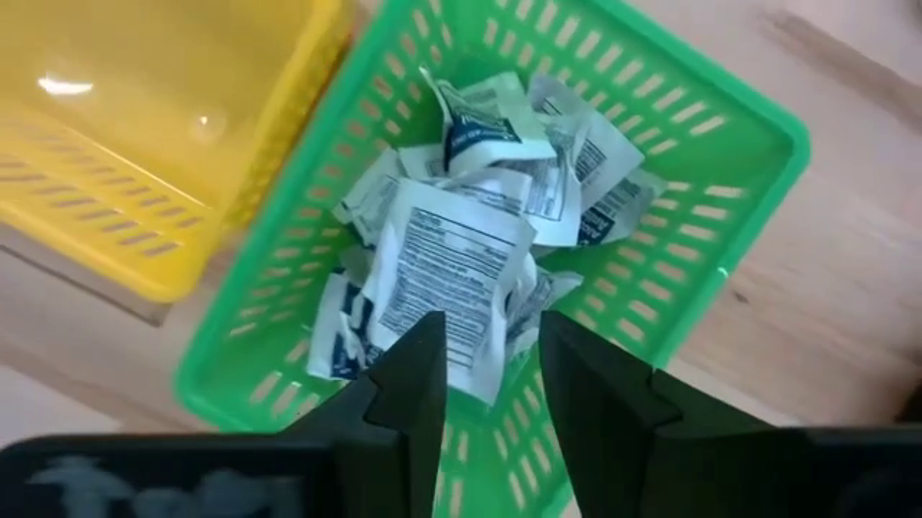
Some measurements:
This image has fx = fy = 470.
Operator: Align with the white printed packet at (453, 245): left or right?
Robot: left
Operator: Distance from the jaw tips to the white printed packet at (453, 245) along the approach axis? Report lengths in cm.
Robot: 3.2cm
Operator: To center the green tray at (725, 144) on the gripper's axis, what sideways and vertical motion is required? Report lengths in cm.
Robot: right: 6.7cm / up: 3.9cm
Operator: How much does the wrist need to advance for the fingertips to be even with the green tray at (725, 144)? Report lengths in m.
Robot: 0.044m
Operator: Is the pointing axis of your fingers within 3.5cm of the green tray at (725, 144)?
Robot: no
